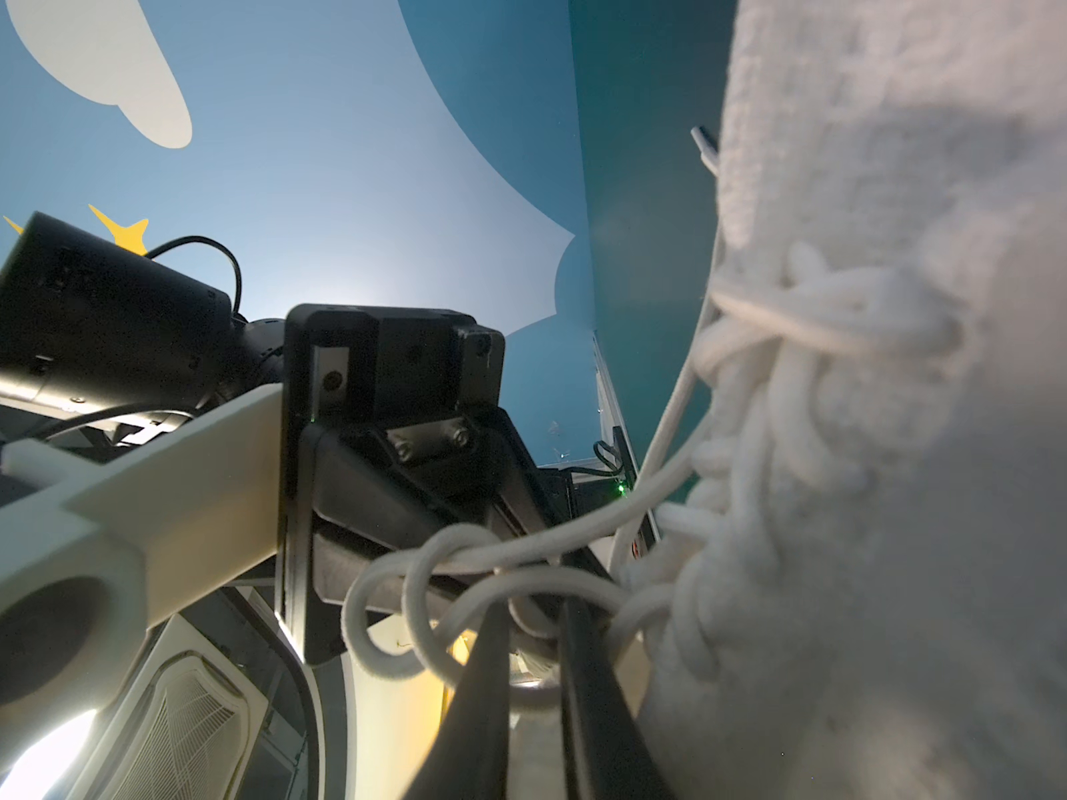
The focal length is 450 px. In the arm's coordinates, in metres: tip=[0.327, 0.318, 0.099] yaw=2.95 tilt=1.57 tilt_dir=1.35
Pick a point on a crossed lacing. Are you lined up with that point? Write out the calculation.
Crossed lacing: pixel (867, 312)
Spot straight below the gripper: (525, 622)
Error right in the picture ≈ -0.063 m (as if seen from straight overhead; perspective puts the point's pixel right of the landing spot)
Error up in the picture ≈ 0.017 m
Picture right, in the arm's axes = (cos(yaw), sin(yaw)) = (cos(2.95), sin(2.95)) = (-0.982, 0.190)
Picture up, in the arm's axes = (-sin(yaw), cos(yaw)) = (-0.190, -0.982)
Move = error right · picture right + error up · picture up = -0.063 · (-0.982, 0.190) + 0.017 · (-0.190, -0.982) = (0.059, -0.029) m
Target = tip + move = (0.327, 0.318) + (0.059, -0.029) = (0.386, 0.289) m
Length of the move = √(0.059² + (-0.029)²) = 0.066 m
Lined up (within 0.02 m)? 0.066 ≥ 0.02, so no
